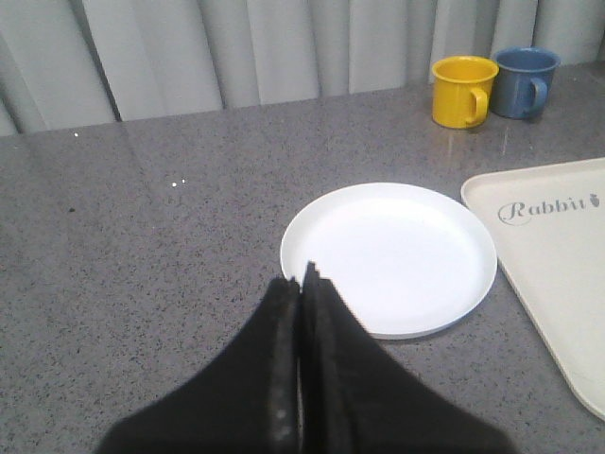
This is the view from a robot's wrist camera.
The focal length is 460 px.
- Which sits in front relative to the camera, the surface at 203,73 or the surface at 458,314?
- The surface at 458,314.
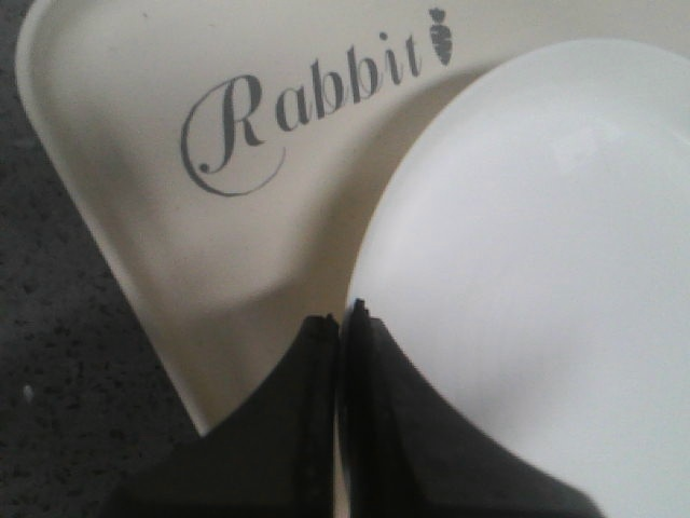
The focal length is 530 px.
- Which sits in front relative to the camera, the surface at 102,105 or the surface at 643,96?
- The surface at 102,105.
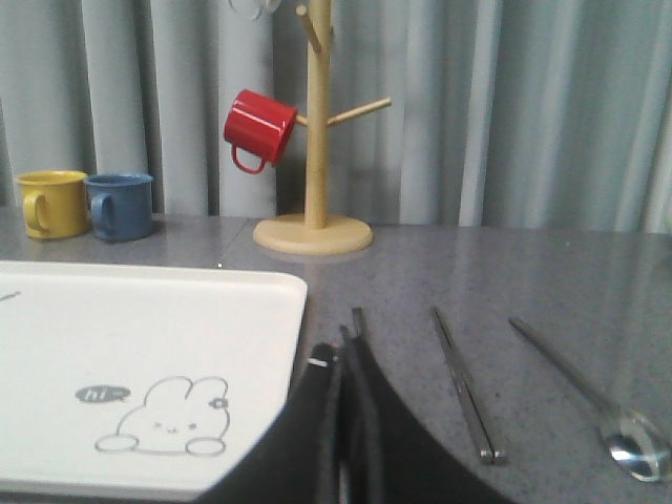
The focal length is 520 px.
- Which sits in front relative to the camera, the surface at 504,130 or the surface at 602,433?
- The surface at 602,433.
